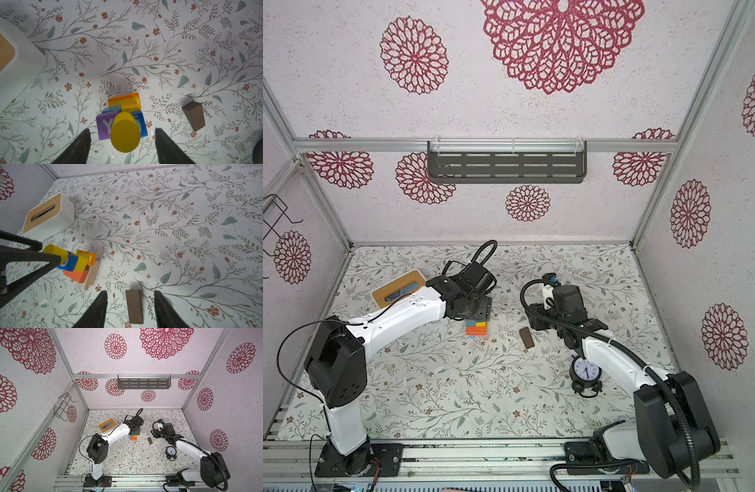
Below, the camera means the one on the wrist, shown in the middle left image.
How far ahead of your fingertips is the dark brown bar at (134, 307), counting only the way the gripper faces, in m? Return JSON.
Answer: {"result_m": 0.051}
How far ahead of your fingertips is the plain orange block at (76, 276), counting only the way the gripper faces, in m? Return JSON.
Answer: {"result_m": 0.102}
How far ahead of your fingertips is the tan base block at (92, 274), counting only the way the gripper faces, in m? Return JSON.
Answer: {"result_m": 0.120}
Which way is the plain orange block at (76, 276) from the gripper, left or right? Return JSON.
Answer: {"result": "left"}
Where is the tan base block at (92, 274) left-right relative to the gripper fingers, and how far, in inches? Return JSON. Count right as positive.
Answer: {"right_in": -3.8}
